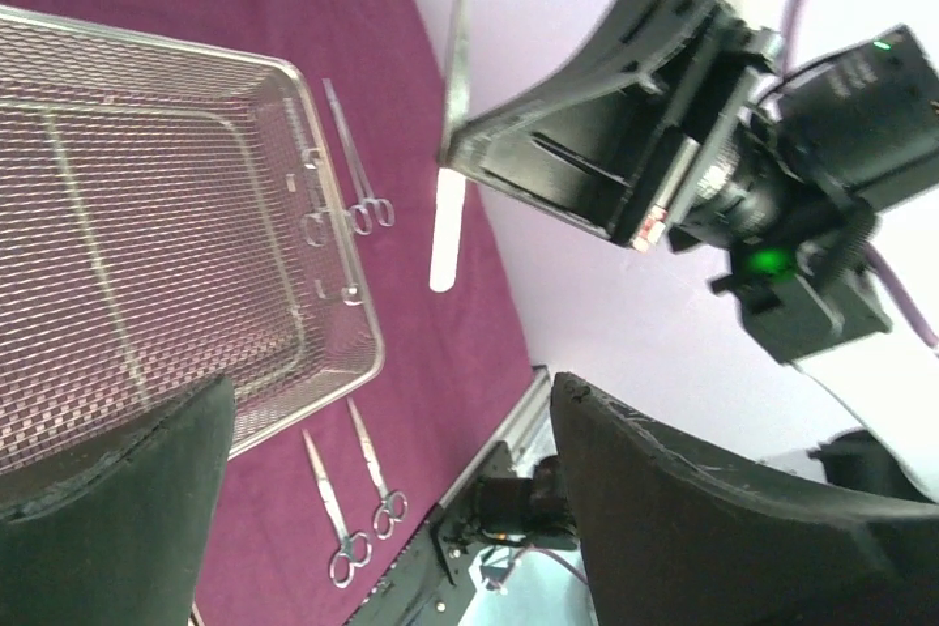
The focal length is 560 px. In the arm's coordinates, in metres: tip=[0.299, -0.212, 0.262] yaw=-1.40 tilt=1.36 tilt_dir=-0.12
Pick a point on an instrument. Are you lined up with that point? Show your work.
Instrument: at (392, 510)
Spot straight below the gripper: (16, 445)
Gap right in the image ≈ 0.330 m
Gap up in the image ≈ -0.032 m
Image right, in the arm's axes = (cos(yaw), sin(yaw)) = (cos(-1.40), sin(-1.40)) = (0.170, -0.985)
Image up, in the arm's axes = (-sin(yaw), cos(yaw)) = (0.985, 0.170)
Move = gap right × image right + gap up × image up = 0.330 × (0.170, -0.985) + (-0.032) × (0.985, 0.170) = (0.025, -0.330) m
Goal = tip + move = (0.299, -0.212) + (0.025, -0.330) = (0.324, -0.542) m
Distance to move = √(0.025² + (-0.330)²) = 0.331 m
Lined up (within 0.02 m)? 0.331 ≥ 0.02, so no
